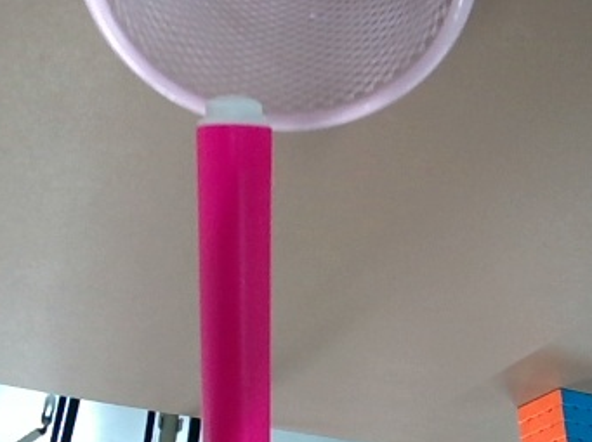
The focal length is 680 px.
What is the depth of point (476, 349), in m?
0.517
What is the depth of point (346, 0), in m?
0.195
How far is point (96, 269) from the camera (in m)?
0.434
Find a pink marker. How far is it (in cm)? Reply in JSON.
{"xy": [235, 136], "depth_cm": 12.2}
